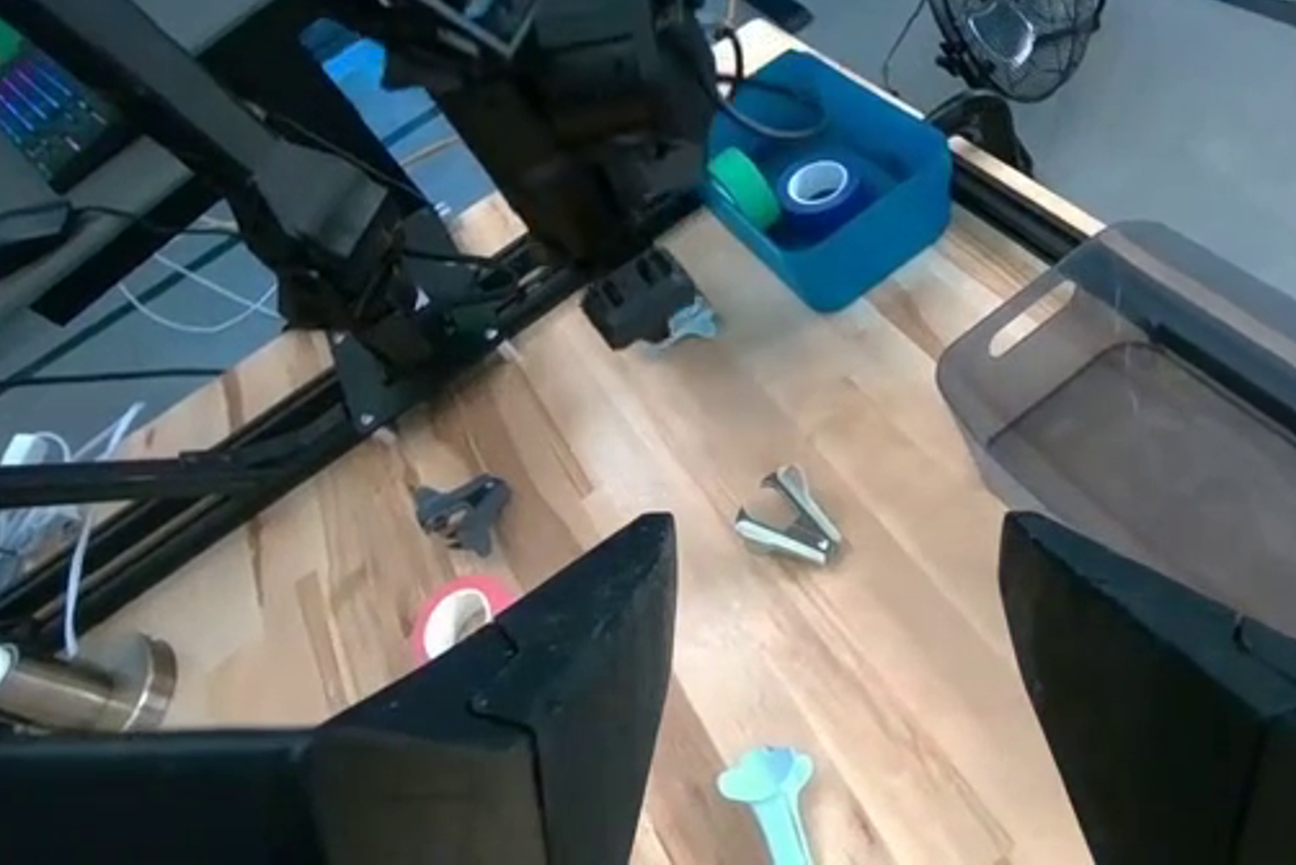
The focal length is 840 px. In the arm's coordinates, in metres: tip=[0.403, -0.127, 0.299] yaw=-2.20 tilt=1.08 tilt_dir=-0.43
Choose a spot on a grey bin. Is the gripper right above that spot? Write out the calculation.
Grey bin: at (1183, 417)
Where the gripper would land: below the picture
Offset right in the picture ≈ 0.105 m
Offset up in the picture ≈ 0.218 m
Picture right, in the arm's axes = (cos(yaw), sin(yaw)) = (cos(-2.20), sin(-2.20)) = (-0.589, -0.808)
Picture up, in the arm's axes = (-sin(yaw), cos(yaw)) = (0.808, -0.589)
Move = offset right * picture right + offset up * picture up = 0.105 * (-0.589, -0.808) + 0.218 * (0.808, -0.589) = (0.114, -0.213) m
New position = tip + move = (0.403, -0.127) + (0.114, -0.213) = (0.517, -0.340) m
Distance to move = sqrt(0.114^2 + (-0.213)^2) = 0.242 m
Lined up (within 0.02 m)? 0.242 >= 0.02, so no
